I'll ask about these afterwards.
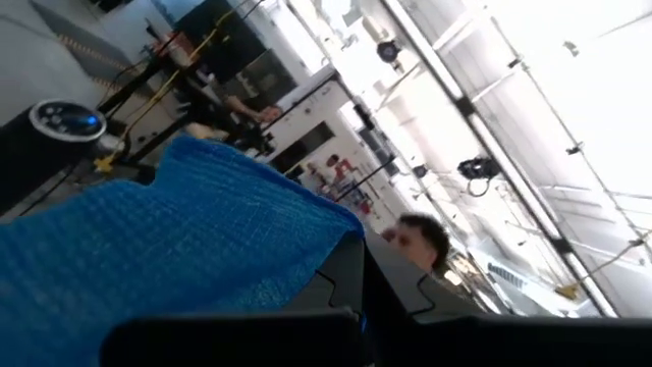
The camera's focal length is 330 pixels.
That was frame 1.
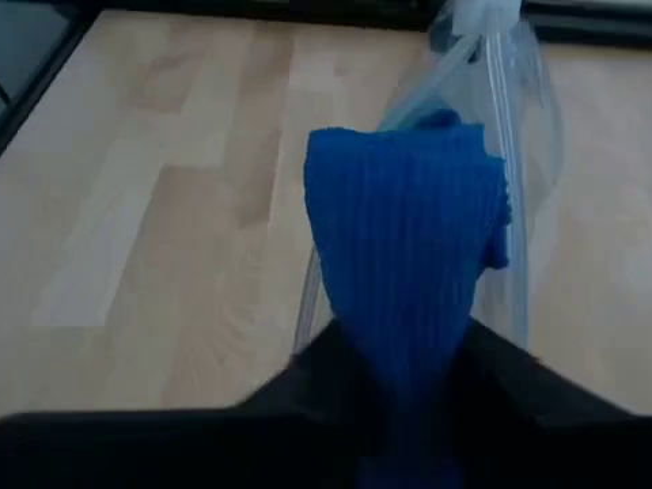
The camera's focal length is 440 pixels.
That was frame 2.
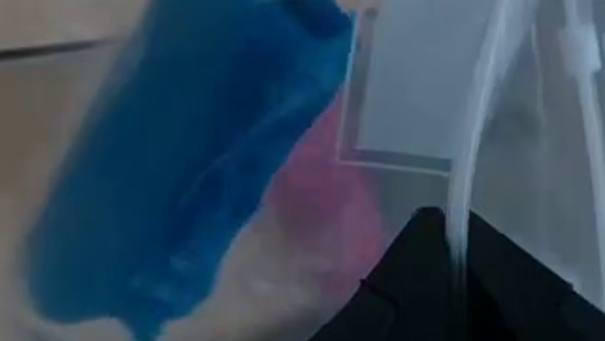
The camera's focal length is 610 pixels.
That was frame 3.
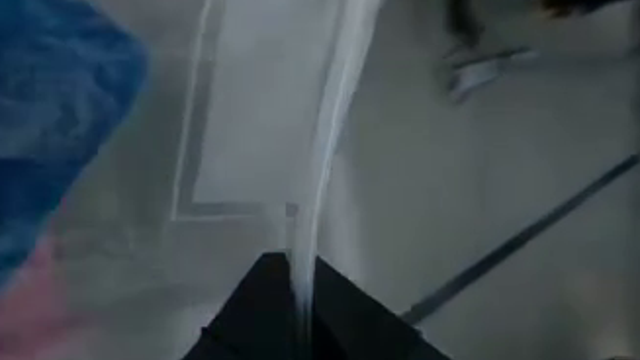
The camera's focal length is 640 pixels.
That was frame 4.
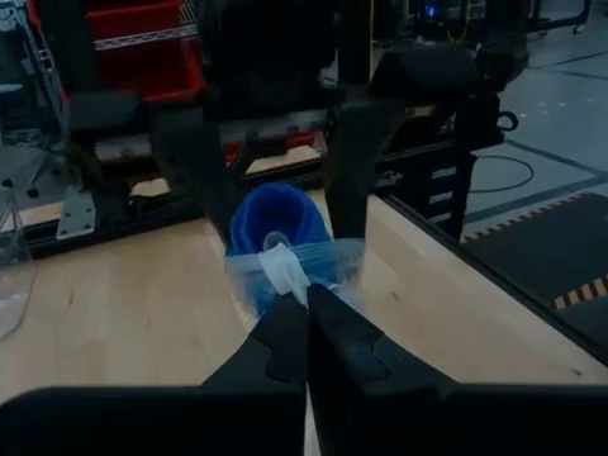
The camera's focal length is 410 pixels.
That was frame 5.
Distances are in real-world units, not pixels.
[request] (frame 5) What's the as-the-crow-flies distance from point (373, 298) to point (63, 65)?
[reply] 0.41 metres
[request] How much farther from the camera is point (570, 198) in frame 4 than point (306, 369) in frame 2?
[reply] 3.20 metres
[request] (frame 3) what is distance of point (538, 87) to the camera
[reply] 0.19 metres
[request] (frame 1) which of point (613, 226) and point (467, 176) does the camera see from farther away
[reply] point (467, 176)
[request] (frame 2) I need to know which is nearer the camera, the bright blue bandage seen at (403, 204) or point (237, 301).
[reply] the bright blue bandage seen at (403, 204)
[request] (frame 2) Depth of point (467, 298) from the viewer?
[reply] 0.07 metres
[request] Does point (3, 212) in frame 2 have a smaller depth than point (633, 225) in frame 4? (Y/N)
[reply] Y
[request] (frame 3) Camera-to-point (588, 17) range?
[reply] 0.17 metres
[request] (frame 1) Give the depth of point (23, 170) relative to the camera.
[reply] 0.69 metres
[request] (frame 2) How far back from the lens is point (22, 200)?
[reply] 0.30 metres
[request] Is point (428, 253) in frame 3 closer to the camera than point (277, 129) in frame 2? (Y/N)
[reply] Y
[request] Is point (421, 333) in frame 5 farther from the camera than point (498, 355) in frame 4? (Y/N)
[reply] N
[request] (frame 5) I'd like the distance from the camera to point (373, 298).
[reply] 0.41 metres
